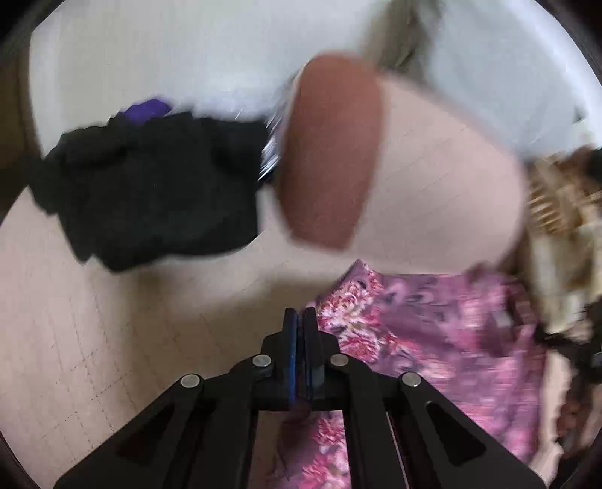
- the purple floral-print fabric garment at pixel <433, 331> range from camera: 0.168 metres
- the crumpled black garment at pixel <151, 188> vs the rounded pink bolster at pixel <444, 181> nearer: the crumpled black garment
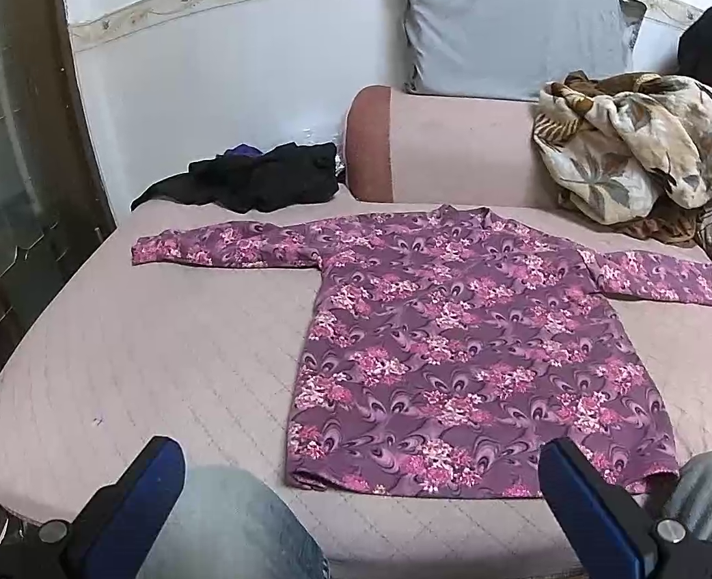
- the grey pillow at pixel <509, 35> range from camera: 0.810 metres
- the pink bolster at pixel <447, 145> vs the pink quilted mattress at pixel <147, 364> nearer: the pink quilted mattress
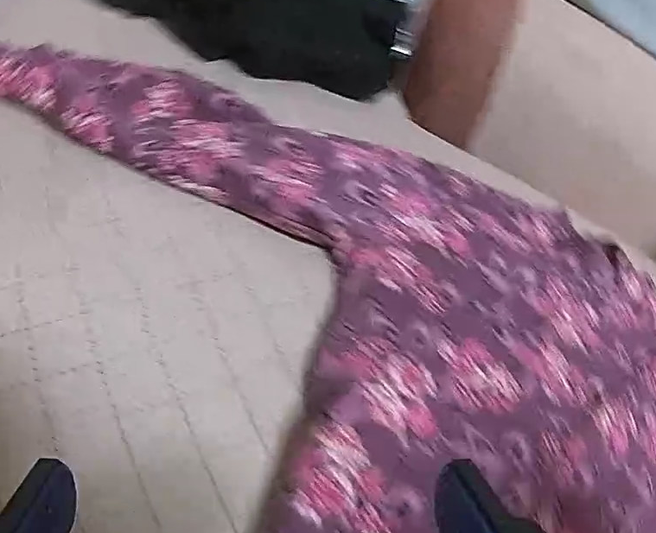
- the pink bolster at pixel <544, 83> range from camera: 0.550 metres
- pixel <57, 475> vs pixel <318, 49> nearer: pixel <57, 475>
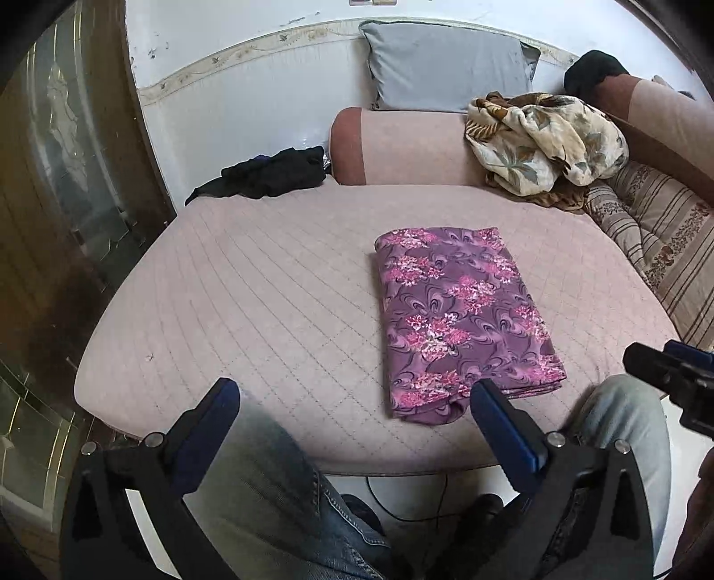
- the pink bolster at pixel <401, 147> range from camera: 0.692 metres
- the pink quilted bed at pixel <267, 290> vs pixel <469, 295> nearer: pixel <469, 295>
